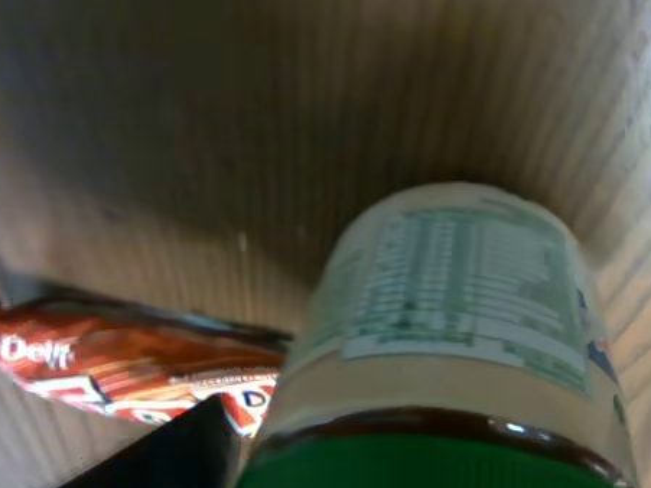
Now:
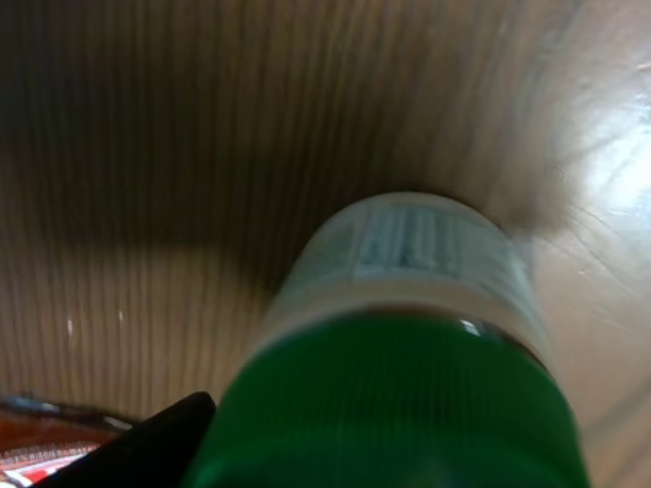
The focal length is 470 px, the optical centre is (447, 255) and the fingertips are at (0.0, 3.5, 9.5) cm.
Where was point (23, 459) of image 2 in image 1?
[210, 383]
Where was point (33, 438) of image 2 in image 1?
[215, 360]
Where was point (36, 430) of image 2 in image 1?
[214, 352]
